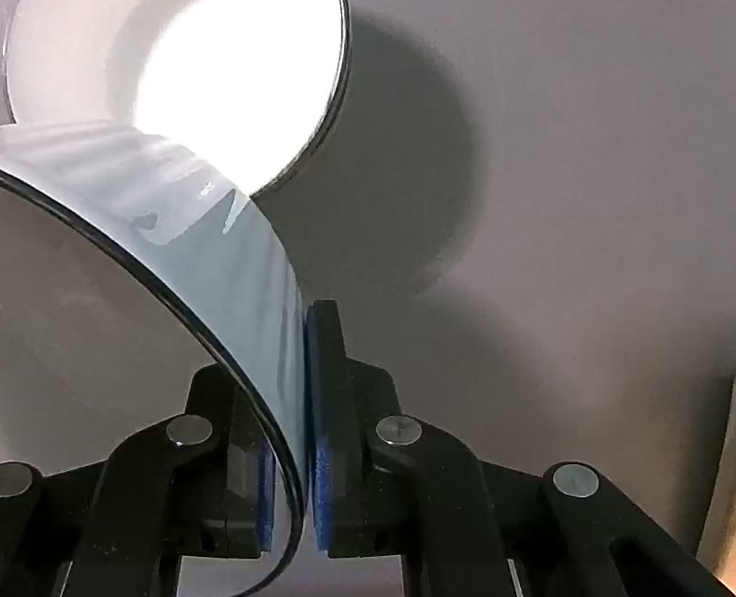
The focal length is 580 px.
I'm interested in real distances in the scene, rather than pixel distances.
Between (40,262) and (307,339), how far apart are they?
0.063 meters

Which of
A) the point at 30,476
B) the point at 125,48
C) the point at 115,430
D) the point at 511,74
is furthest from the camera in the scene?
the point at 511,74

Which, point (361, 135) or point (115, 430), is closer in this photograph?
point (115, 430)

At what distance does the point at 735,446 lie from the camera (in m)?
0.211

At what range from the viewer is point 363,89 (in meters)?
0.208

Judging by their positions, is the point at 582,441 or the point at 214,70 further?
the point at 582,441

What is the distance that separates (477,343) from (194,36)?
157mm

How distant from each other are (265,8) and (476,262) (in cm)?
12.2

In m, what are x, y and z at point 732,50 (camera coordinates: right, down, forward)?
(0.165, -0.096, 0.198)

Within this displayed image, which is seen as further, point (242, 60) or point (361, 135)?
point (361, 135)

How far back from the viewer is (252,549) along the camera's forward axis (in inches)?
2.67

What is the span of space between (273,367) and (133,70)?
15.0cm

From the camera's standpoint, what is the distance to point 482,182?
213 mm

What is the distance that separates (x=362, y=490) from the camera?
0.074 m

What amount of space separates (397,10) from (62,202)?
179 mm

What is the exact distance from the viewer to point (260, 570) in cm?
10.3

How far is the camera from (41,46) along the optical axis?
14.8 centimetres

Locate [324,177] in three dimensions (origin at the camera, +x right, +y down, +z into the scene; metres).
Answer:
(-0.016, -0.046, 0.215)

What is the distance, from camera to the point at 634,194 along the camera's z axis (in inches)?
8.35

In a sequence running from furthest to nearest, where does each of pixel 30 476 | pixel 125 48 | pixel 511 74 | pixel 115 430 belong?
1. pixel 511 74
2. pixel 125 48
3. pixel 115 430
4. pixel 30 476

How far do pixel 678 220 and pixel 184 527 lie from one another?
218 mm

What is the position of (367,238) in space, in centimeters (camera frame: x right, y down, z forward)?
(0.0, -2.3, 21.9)

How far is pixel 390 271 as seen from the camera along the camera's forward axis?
0.725 feet
